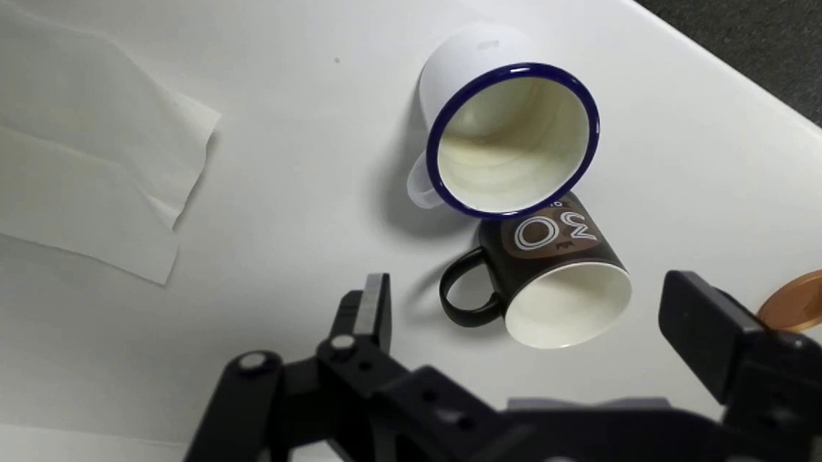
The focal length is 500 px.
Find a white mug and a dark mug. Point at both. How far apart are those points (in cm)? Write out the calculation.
White mug: pixel (508, 109), depth ≈ 32.9 cm
Dark mug: pixel (564, 261), depth ≈ 31.2 cm
Offset in the image plane ≈ 10.5 cm
Depth offset = 32.9 − 31.2 = 1.7 cm
Straight-line distance = √(offset in the image plane² + depth offset²) = √(10.5² + 1.7²) = 10.6 cm
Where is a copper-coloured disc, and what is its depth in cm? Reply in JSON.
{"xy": [818, 294], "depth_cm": 52.8}
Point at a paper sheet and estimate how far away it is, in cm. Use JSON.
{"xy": [89, 140], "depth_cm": 30.4}
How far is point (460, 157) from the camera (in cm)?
32.1
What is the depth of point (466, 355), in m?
0.508
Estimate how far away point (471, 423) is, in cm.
8.3
